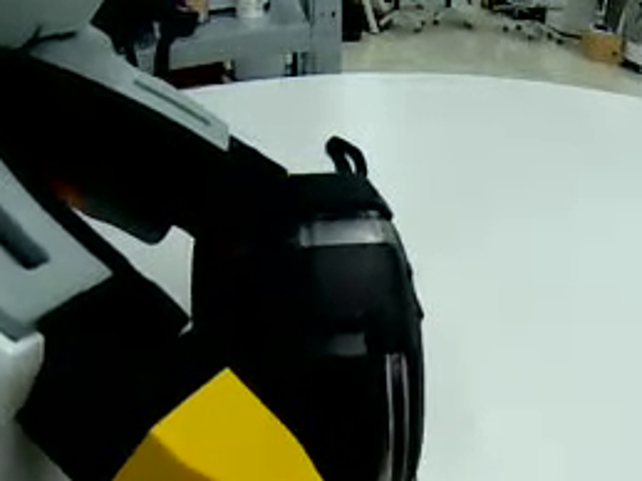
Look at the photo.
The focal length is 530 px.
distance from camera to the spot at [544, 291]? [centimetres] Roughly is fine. It's roughly 21 cm from the lens.
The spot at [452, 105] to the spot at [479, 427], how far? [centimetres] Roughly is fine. Roughly 32 cm.
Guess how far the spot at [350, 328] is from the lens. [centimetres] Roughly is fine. Around 9 cm.
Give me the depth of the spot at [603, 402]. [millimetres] Approximately 163 mm.
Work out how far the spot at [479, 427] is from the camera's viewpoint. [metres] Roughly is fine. The spot at [479, 427] sits about 0.16 m away.
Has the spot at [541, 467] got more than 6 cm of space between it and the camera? yes
